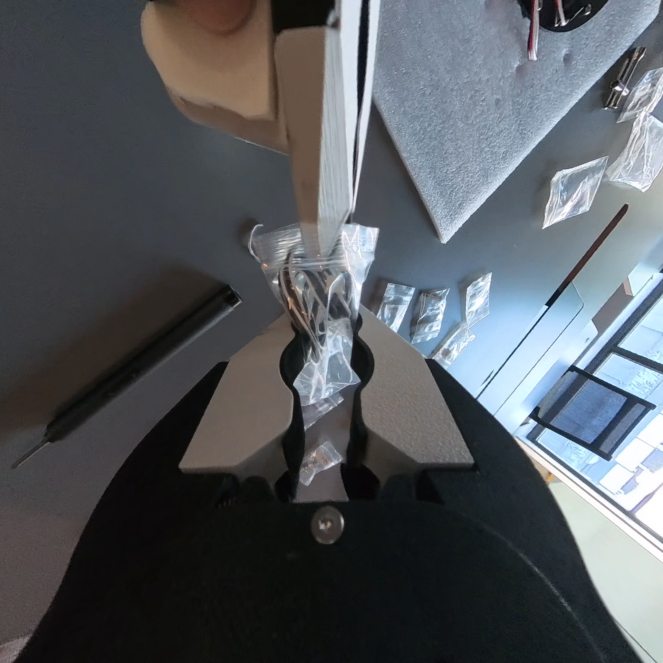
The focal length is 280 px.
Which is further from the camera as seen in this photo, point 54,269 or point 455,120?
point 455,120

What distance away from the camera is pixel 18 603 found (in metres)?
0.251

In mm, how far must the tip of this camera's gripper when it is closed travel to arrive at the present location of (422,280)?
169

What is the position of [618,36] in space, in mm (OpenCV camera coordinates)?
(254, -261, 246)

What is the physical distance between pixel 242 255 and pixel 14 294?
0.417 feet

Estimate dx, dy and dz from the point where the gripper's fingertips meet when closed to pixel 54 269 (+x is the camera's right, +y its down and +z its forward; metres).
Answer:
(-0.157, -0.023, 0.006)

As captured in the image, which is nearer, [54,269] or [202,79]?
[202,79]

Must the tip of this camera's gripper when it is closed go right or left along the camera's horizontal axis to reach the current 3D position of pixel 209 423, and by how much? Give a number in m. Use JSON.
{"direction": "left", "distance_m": 0.031}

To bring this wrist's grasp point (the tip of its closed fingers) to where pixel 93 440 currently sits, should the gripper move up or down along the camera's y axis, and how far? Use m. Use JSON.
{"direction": "down", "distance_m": 0.097}

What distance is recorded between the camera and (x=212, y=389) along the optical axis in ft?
0.278

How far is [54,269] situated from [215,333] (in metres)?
0.097

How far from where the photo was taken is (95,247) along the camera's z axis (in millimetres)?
163

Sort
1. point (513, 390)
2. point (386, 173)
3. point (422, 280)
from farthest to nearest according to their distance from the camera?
point (513, 390) > point (422, 280) > point (386, 173)

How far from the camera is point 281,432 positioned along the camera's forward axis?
0.071 meters

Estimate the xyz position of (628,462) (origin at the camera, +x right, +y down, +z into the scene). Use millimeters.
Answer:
(2563, 1130, 2399)

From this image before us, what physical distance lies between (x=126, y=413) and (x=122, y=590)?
21.6 centimetres

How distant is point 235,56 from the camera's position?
74 mm

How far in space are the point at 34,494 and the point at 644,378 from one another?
380.5 cm

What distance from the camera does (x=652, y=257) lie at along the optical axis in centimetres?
142.6

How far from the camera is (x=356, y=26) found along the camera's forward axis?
0.235 ft

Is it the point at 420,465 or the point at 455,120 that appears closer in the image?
the point at 420,465

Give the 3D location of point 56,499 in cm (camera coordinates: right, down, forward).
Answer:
(-22.0, 13.4, 22.2)

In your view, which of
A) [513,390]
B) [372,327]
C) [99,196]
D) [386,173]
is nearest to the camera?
[372,327]

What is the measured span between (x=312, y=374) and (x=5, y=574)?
340mm

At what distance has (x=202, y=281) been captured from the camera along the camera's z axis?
0.644 ft

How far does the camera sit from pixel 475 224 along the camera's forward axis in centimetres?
28.2

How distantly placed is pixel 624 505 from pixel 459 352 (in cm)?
332.0
